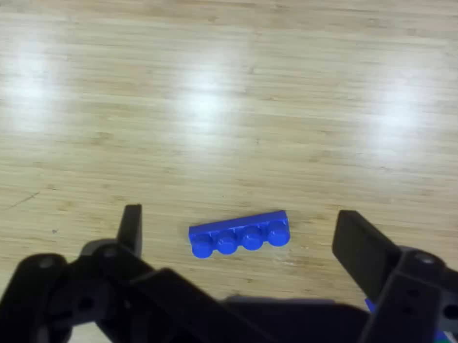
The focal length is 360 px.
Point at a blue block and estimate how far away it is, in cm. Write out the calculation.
Location: (238, 232)
Edge pixels: (190, 244), (289, 226)
Size in pixels = √((289 - 190)² + (244 - 226)²) = 101 px
Actual size ≈ 12.4 cm
Distance from the camera = focal length × actual size / size in pixels = 360 × 12.4 / 101 = 44.2 cm
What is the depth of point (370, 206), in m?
0.44
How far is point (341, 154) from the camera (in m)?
0.42
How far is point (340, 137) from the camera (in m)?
0.41
